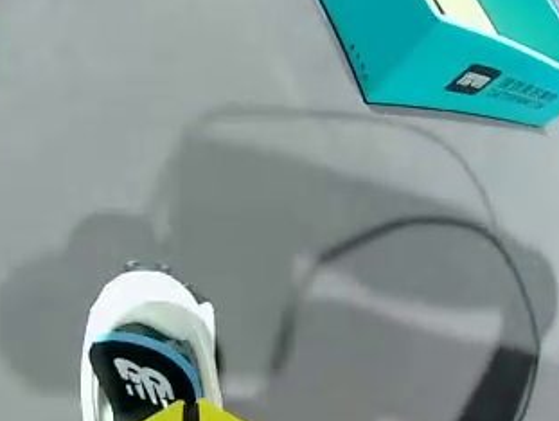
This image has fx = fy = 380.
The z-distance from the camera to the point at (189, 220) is 298 millimeters.
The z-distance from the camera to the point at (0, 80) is 284 millimeters.
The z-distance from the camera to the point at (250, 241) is 308 millimeters.
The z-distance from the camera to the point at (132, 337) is 152 millimeters.
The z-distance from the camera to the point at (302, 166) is 343 millimeters.
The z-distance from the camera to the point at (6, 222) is 252 millimeters.
